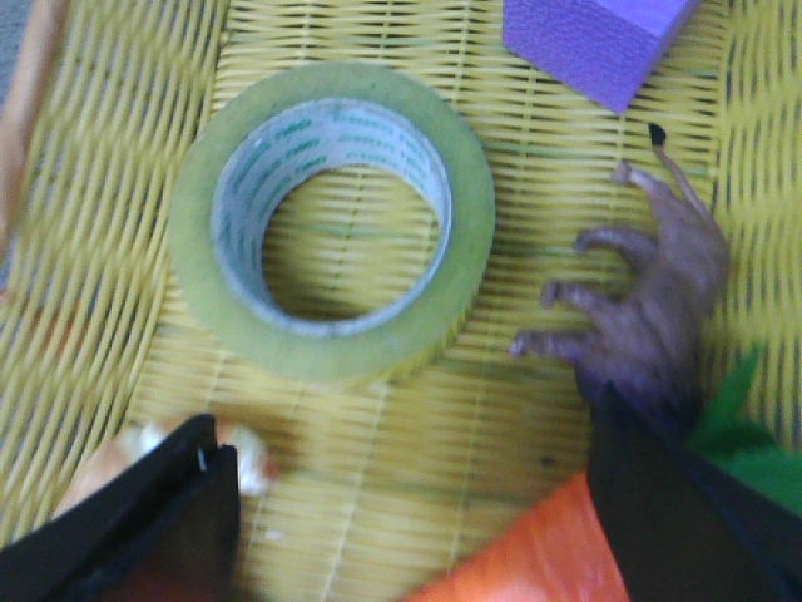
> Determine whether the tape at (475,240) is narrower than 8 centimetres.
No
